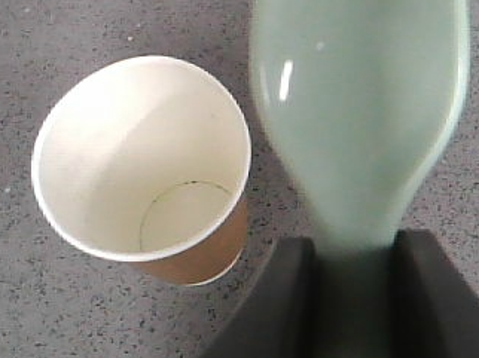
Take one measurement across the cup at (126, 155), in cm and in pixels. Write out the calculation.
Physical size ≈ 8.9 cm
Edges: (41, 127), (245, 194)
Size in pixels = √((245 - 41)² + (194 - 127)²) = 215 px
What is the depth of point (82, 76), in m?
0.460
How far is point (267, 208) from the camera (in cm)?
42.6
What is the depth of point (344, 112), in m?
0.121
